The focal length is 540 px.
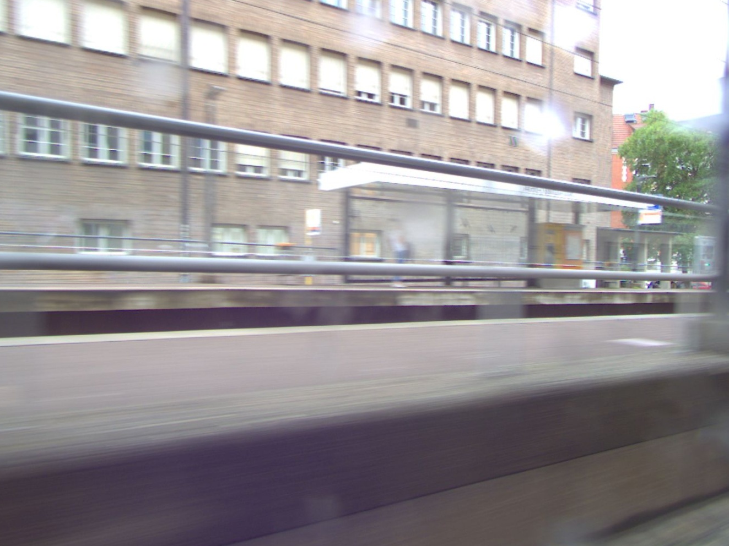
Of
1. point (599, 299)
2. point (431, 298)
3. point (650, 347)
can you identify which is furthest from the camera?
point (599, 299)

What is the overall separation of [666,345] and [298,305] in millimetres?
8439

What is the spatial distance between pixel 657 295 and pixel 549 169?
14.1m

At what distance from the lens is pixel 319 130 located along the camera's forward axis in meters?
1.93

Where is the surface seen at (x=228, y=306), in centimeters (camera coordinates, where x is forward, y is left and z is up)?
(1065, 274, -65)

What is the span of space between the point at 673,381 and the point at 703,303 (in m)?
1.00

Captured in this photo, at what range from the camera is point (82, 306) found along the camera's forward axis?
334 inches

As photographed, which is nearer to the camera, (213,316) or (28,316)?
(28,316)

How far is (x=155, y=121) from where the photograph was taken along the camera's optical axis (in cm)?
164

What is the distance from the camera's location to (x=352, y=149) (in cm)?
204

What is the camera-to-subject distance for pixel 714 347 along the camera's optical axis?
3601 millimetres

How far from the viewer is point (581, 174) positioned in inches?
1213

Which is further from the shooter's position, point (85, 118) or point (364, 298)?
point (364, 298)

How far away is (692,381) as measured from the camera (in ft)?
10.6

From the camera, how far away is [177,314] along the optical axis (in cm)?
1009

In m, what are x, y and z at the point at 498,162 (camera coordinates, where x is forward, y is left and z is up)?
(26.97, -6.41, 5.17)

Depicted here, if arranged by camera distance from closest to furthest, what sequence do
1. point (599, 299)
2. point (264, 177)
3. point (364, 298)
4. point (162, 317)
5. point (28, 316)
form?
point (28, 316)
point (162, 317)
point (364, 298)
point (599, 299)
point (264, 177)

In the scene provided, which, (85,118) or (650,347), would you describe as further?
(650,347)

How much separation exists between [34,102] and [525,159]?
93.5 feet

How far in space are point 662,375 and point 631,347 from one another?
2.52ft

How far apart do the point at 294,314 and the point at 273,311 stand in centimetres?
53

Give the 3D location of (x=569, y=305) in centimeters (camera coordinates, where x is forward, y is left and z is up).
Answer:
(1724, -621, -96)

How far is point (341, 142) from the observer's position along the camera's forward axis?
199 cm
